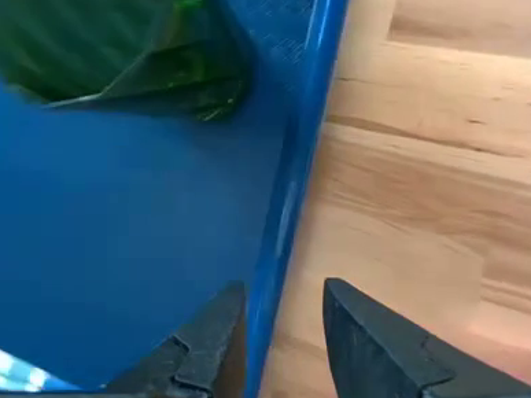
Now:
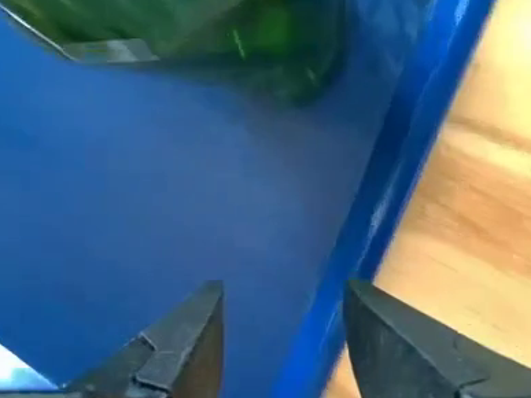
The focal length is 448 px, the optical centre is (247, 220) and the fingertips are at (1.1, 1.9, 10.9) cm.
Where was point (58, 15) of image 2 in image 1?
[34, 80]
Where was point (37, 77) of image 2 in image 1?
[20, 130]
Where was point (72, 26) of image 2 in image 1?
[46, 87]
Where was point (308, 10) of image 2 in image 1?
[219, 56]
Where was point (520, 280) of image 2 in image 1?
[400, 228]
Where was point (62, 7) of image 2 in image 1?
[35, 73]
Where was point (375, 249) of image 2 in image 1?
[290, 228]
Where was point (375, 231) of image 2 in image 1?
[287, 216]
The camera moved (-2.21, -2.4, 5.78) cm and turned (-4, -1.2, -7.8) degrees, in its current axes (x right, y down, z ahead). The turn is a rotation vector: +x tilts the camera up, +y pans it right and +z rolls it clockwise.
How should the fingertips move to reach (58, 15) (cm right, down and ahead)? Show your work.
Match in image 1: (34, 80)
Lens distortion: small
Corrected for the turn = (34, 80) rotated by (4, 1.2, 7.8) degrees = (63, 19)
Parallax in x = 63 − 58 = 5 px, too small to triangulate
Estimated depth ≈ 10.8 cm
Right of the camera = (x − centre x) × depth ÷ focal length = (58 − 247) × 10.8 ÷ 448 = -4.6 cm
Down from the camera = (y − centre y) × depth ÷ focal length = (15 − 220) × 10.8 ÷ 448 = -4.9 cm
From the fingertips = (right, down, depth) − fingertips = (-4.6, -4.9, 10.8) − (1.1, 1.9, 10.9) = (-5.7, -6.8, -0.1) cm
Would the fingertips close on that exact spot? no
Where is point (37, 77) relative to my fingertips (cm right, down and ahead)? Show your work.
Match in image 1: (20, 130)
Lens distortion: small
Corrected for the turn = (20, 130) rotated by (4, 1.2, 7.8) degrees = (44, 68)
Parallax in y = 68 − 77 = -9 px, too small to triangulate
Estimated depth ≈ 26.0 cm
Right of the camera ≈ -12.3 cm
Down from the camera ≈ -8.4 cm
From the fingertips = (right, down, depth) − fingertips = (-12.3, -8.4, 26.0) − (1.1, 1.9, 10.9) = (-13.4, -10.3, 15.1) cm
Would the fingertips close on that exact spot? no
